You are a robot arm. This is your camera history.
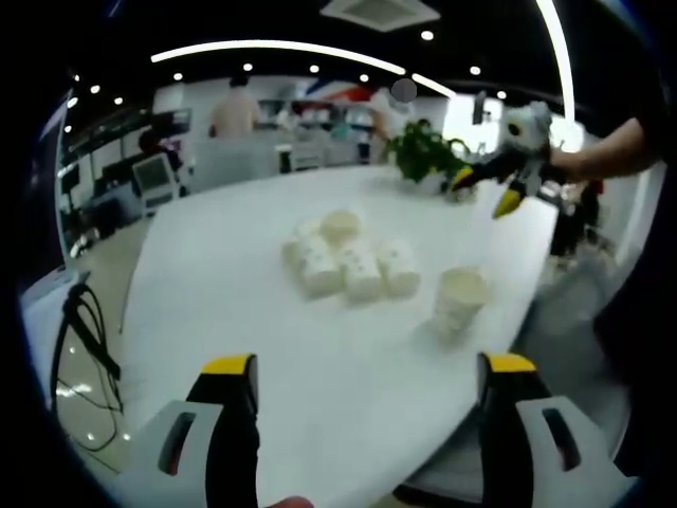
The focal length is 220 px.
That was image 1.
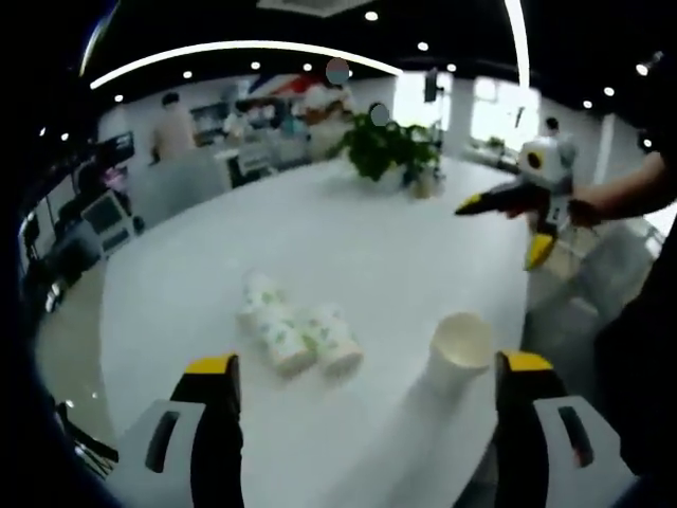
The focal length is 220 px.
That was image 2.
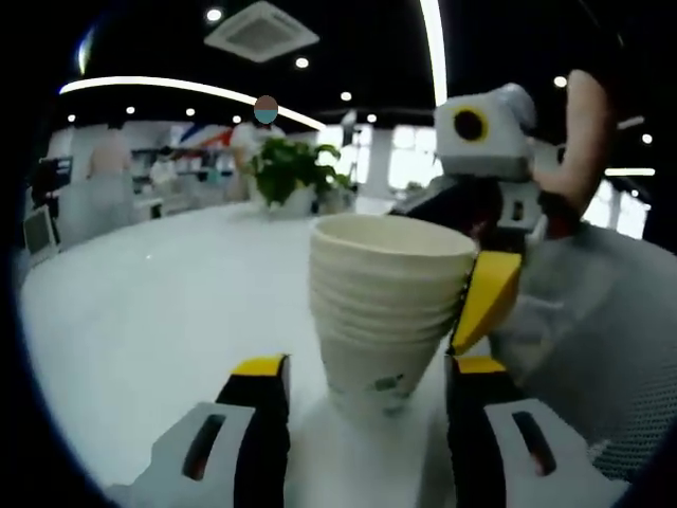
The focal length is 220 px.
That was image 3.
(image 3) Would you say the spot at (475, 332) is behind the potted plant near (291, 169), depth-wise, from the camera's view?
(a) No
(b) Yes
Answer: a
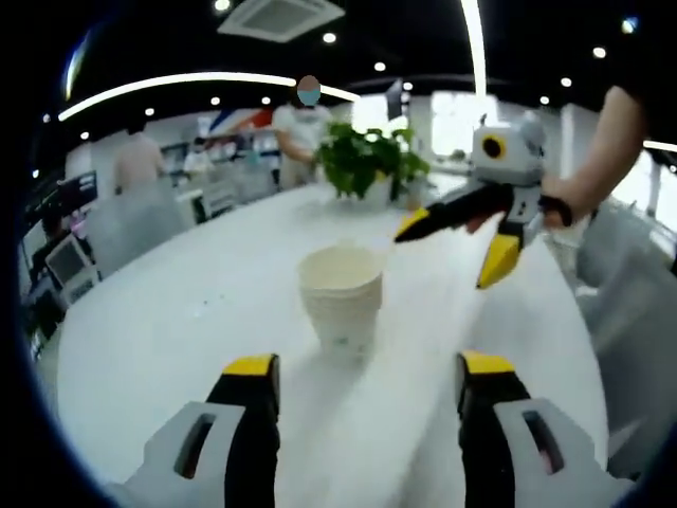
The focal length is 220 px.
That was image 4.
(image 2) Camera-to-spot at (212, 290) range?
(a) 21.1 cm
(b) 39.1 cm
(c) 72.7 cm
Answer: b
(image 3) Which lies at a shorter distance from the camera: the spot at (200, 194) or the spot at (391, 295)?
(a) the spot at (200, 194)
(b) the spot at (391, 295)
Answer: b
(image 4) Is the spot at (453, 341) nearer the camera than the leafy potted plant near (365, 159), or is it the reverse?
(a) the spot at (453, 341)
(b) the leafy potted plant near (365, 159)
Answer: a
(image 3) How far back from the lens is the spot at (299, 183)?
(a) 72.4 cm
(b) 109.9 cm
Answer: a
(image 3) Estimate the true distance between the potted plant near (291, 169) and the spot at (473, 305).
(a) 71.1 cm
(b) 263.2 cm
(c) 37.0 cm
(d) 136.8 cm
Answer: a
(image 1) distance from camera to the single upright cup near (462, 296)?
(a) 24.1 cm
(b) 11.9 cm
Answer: a
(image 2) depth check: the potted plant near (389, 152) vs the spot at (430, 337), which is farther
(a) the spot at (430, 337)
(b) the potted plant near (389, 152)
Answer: b
